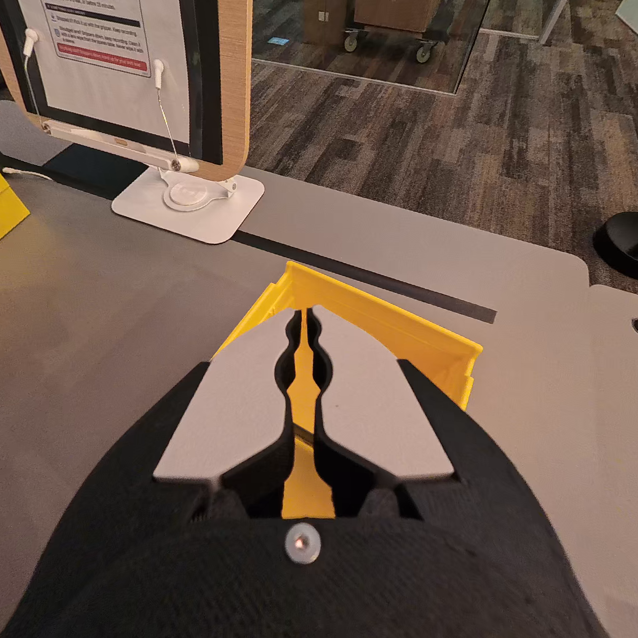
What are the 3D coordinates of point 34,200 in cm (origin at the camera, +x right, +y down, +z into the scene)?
(-49.2, -20.4, 51.8)

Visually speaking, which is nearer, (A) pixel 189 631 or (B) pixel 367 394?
(A) pixel 189 631

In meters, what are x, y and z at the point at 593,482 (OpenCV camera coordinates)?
(0.287, 0.173, 0.328)

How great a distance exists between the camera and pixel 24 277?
1.419 feet

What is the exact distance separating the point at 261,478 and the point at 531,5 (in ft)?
16.352

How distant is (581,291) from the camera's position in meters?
0.462

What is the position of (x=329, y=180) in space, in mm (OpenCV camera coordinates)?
(53, -761, 1730)

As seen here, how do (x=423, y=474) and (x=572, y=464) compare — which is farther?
(x=572, y=464)

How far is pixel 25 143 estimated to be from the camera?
23.58 inches

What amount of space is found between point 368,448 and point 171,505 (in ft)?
0.139

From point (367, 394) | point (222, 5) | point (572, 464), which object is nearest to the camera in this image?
point (367, 394)

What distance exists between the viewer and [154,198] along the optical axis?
52.5 cm

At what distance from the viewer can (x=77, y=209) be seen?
1.675ft

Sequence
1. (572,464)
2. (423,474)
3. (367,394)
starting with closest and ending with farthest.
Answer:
1. (423,474)
2. (367,394)
3. (572,464)

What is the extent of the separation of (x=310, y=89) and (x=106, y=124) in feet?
7.852

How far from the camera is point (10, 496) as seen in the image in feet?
0.961

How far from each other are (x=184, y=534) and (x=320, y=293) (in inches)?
11.91

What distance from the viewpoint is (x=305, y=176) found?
1748mm

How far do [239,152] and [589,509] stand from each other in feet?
1.721

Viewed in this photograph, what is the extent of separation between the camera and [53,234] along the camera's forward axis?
18.87 inches

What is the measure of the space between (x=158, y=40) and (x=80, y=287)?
318 mm

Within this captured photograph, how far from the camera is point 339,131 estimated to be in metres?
1.997
